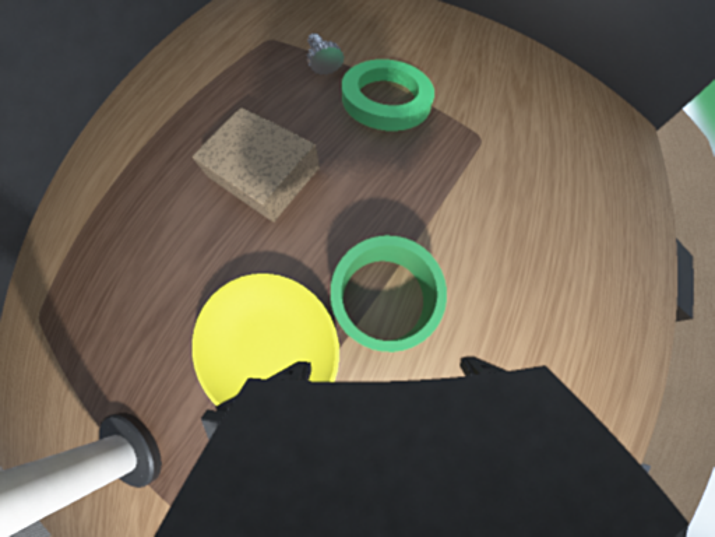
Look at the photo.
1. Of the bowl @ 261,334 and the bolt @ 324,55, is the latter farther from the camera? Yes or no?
Yes.
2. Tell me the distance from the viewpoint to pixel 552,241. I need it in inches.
11.5 in.
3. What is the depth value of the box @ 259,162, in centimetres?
25.5 cm.
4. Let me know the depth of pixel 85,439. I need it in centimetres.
21.6 cm.
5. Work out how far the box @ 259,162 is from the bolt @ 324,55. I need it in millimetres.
190 mm.
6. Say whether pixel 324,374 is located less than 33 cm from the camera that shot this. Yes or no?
Yes.
